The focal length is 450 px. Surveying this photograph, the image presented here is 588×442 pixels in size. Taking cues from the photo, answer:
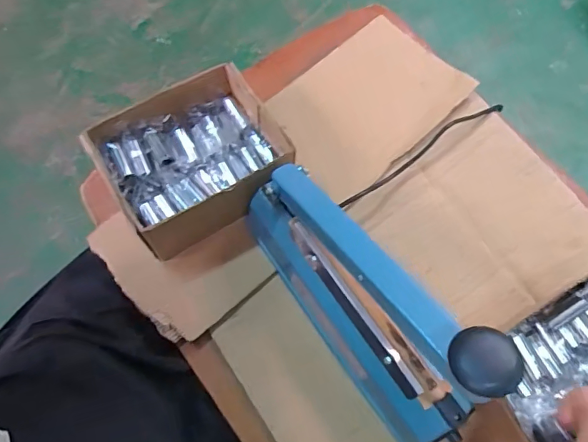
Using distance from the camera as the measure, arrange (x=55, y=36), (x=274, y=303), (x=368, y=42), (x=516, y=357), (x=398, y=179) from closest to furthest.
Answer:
(x=516, y=357)
(x=274, y=303)
(x=398, y=179)
(x=368, y=42)
(x=55, y=36)

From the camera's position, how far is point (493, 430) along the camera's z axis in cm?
46.3

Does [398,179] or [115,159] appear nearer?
[115,159]

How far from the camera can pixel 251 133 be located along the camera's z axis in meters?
0.551

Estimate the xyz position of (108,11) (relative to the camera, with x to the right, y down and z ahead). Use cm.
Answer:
(-56.5, -63.6, 142.2)

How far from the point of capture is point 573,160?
122.6cm

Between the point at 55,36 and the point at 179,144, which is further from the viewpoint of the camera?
the point at 55,36

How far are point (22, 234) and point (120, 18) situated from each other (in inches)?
27.75

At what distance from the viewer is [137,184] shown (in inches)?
20.31

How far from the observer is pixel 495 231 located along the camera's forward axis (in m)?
0.557

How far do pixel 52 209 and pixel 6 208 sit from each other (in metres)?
0.121

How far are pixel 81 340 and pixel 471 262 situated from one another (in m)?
0.449

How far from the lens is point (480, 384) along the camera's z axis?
0.917ft

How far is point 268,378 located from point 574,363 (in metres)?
0.320

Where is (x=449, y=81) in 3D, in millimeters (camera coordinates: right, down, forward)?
(213, -191, 624)

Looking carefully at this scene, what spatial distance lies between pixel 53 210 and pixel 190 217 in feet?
2.901

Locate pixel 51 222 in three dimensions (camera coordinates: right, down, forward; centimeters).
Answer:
(-62.8, 0.6, 119.5)

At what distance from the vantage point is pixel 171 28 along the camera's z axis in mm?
1416

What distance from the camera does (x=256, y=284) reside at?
51.6 cm

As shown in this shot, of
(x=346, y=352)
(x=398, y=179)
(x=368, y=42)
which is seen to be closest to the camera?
(x=346, y=352)

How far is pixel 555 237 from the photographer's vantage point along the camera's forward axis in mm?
541

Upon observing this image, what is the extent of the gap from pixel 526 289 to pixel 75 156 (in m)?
1.142
